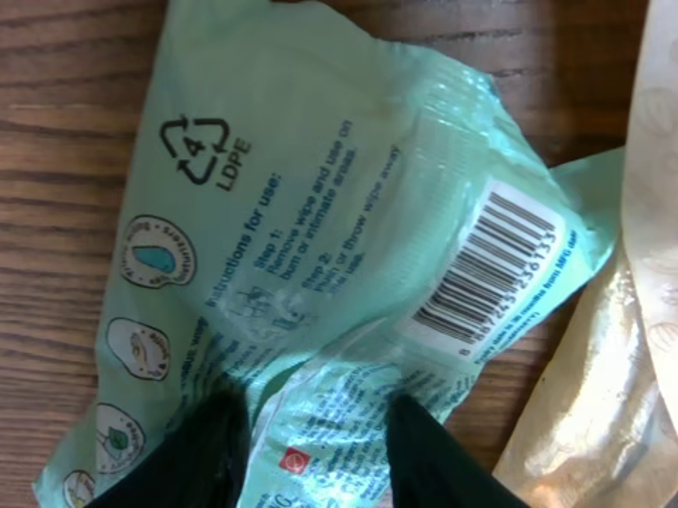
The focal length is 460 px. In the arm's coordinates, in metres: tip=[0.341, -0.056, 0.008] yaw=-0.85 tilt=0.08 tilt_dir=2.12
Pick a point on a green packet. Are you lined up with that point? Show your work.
Green packet: at (356, 239)
Going straight down, the gripper lands at: (307, 417)
Error right in the image ≈ 0.008 m
Error up in the image ≈ 0.042 m
Image right, in the arm's axes = (cos(yaw), sin(yaw)) = (cos(-0.85), sin(-0.85)) = (0.660, -0.751)
Image up, in the arm's axes = (-sin(yaw), cos(yaw)) = (0.751, 0.660)
Move = error right * image right + error up * image up = 0.008 * (0.660, -0.751) + 0.042 * (0.751, 0.660) = (0.037, 0.022) m
New position = tip + move = (0.341, -0.056) + (0.037, 0.022) = (0.378, -0.034) m
Length of the move = sqrt(0.037^2 + 0.022^2) = 0.043 m
Lined up (within 0.02 m)? 0.043 >= 0.02, so no
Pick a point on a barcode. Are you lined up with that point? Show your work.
Barcode: at (510, 244)
Going straight down, the gripper lands at: (307, 417)
Error right in the image ≈ 0.033 m
Error up in the image ≈ 0.042 m
Image right, in the arm's axes = (cos(yaw), sin(yaw)) = (cos(-0.85), sin(-0.85)) = (0.660, -0.751)
Image up, in the arm's axes = (-sin(yaw), cos(yaw)) = (0.751, 0.660)
Move = error right * image right + error up * image up = 0.033 * (0.660, -0.751) + 0.042 * (0.751, 0.660) = (0.053, 0.003) m
New position = tip + move = (0.341, -0.056) + (0.053, 0.003) = (0.394, -0.053) m
Length of the move = sqrt(0.053^2 + 0.003^2) = 0.053 m
Lined up (within 0.02 m)? 0.053 >= 0.02, so no
